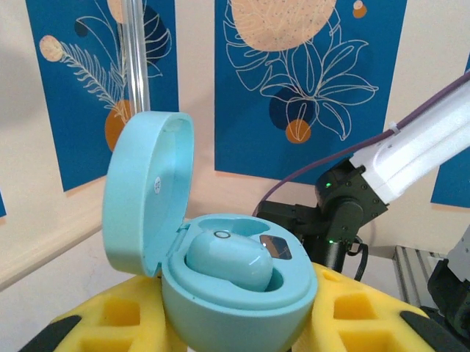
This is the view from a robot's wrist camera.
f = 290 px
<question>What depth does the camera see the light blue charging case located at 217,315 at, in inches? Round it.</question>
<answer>That's 2 in.</answer>
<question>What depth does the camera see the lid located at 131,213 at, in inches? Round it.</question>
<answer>That's 2 in.</answer>
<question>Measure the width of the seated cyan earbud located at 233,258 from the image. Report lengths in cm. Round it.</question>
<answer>Just about 1 cm.</answer>
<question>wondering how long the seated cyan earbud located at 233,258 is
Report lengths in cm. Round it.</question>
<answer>Best guess, 2 cm.</answer>
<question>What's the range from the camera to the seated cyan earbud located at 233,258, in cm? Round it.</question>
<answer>I'd say 6 cm.</answer>
